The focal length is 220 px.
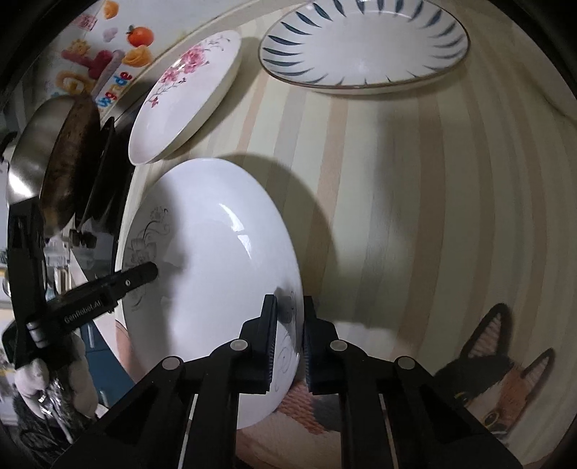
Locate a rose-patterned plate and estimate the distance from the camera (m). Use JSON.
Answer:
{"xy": [180, 101], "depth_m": 0.242}

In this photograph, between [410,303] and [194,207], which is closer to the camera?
[410,303]

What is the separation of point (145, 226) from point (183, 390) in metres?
0.179

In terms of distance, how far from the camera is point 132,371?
241 mm

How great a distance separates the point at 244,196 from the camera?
14.1 centimetres

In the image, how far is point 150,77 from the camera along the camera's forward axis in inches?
12.42

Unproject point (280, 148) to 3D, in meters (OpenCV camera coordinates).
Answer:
(-0.005, -0.069, 0.153)

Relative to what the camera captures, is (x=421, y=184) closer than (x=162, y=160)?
Yes

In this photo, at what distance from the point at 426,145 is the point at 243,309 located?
0.161 m

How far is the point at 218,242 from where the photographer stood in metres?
0.167

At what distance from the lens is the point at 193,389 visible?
63 millimetres

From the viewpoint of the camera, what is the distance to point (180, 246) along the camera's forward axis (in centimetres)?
18.8

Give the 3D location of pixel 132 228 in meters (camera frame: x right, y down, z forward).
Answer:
(-0.156, -0.016, 0.190)

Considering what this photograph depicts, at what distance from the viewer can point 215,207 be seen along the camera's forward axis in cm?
16.5

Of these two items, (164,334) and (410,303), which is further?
(164,334)

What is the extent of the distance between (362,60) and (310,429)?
0.284 metres

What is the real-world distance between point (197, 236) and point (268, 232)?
8.0 centimetres

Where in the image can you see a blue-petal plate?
[361,47]

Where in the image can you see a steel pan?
(61, 162)

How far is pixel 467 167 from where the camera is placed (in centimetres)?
9.4
